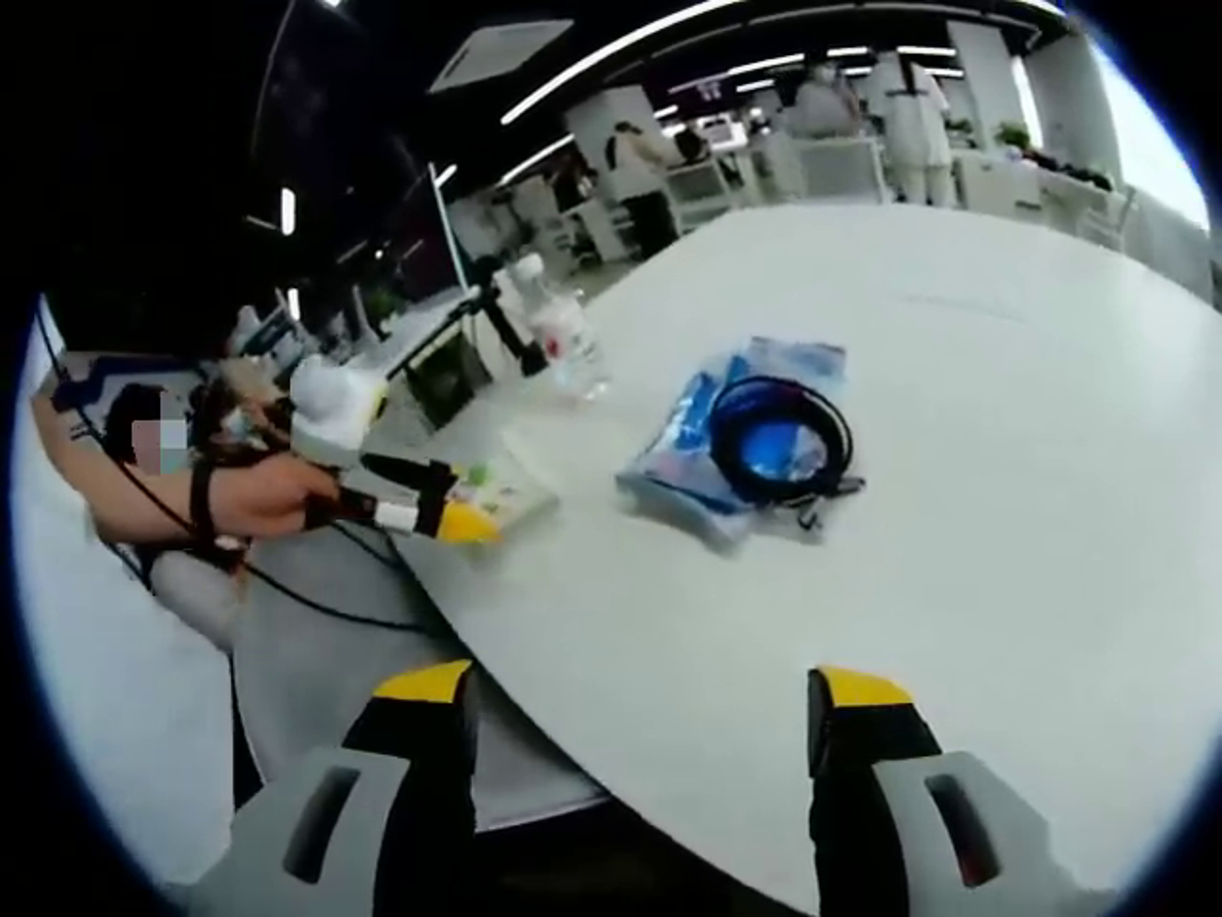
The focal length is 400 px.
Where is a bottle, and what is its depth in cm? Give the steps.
Location: (558, 323)
Endpoints: (535, 337), (585, 316)
Apparent size = sqrt((585 - 535)^2 + (337 - 316)^2) = 54 px
True size ≈ 5.8 cm
Depth = focal length * true size / apparent size = 400 * 5.8 / 54 = 43.0 cm
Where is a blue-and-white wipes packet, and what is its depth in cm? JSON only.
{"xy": [676, 486], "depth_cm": 27.9}
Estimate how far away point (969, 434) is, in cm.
22.9
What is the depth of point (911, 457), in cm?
24.3
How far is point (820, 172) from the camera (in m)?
1.384
